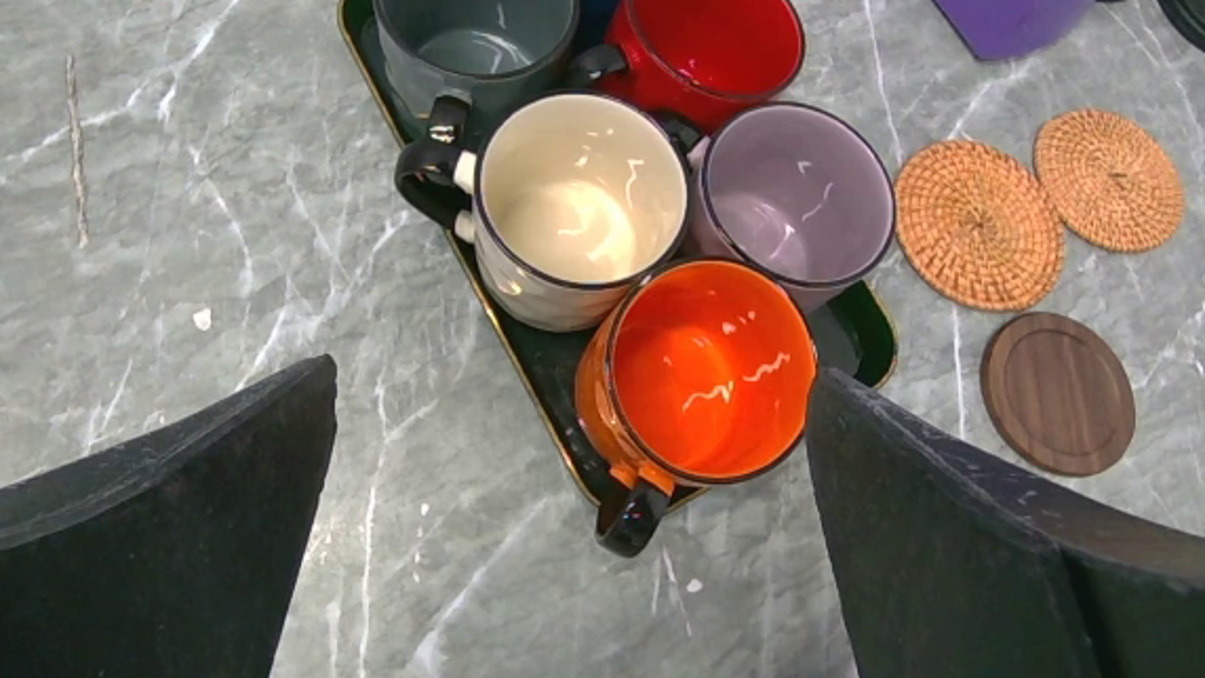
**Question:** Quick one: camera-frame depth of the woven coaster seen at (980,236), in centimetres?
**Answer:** About 46.8 cm

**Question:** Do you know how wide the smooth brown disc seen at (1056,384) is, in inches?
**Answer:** About 3.5 in

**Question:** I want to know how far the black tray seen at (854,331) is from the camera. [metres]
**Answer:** About 0.431 m

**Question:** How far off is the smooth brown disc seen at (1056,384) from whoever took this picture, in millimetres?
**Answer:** About 443 mm

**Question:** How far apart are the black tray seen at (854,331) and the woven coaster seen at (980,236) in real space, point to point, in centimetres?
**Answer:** About 10.6 cm

